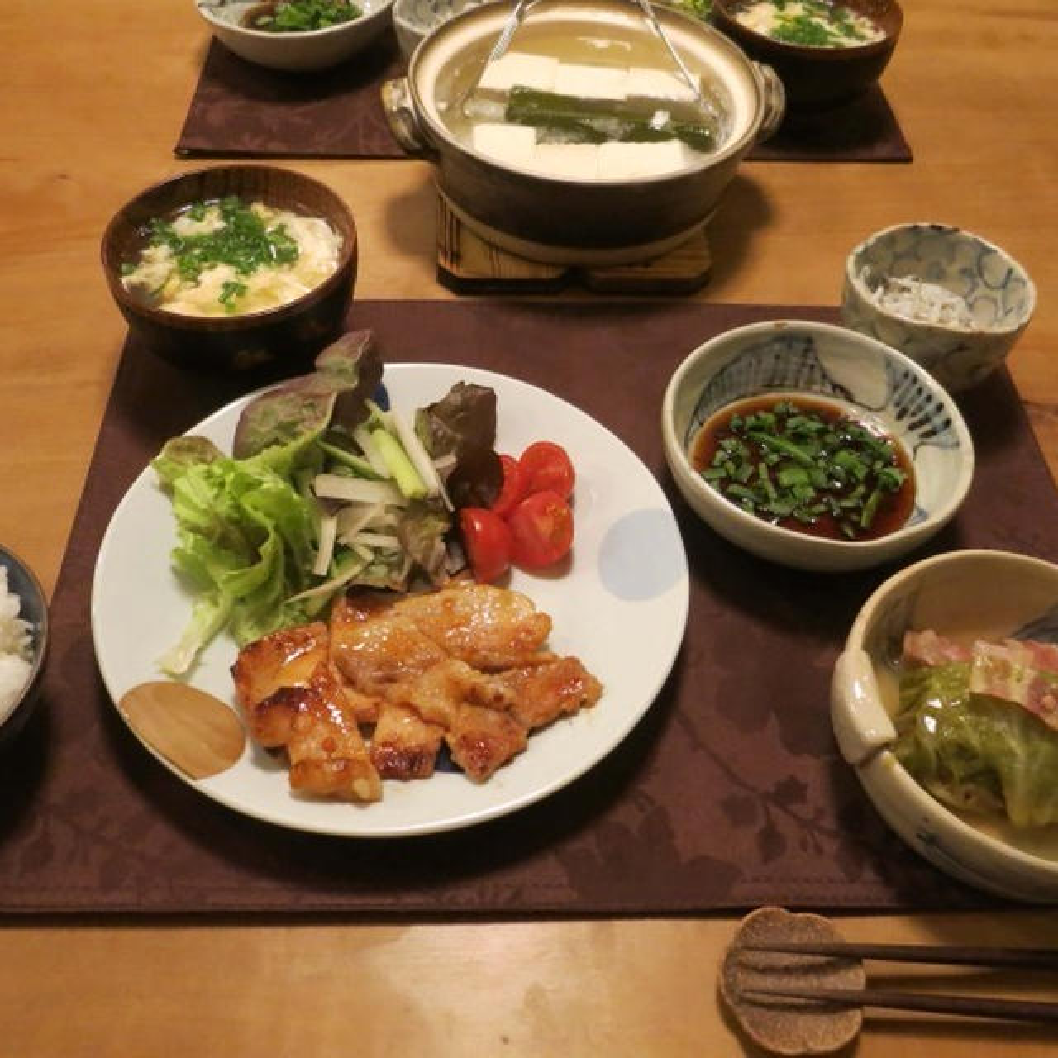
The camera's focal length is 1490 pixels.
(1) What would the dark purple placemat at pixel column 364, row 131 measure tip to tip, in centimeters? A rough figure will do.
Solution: Probably 41 cm.
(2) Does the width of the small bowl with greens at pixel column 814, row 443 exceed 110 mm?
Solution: Yes
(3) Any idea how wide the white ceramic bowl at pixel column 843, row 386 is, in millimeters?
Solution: Maybe 143 mm.
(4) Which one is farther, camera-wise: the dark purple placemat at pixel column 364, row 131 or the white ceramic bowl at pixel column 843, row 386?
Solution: The dark purple placemat.
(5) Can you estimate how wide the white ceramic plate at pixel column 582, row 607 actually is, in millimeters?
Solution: It measures about 239 mm.
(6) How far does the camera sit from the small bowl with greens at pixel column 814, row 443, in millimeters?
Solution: The camera is 671 mm from the small bowl with greens at pixel column 814, row 443.
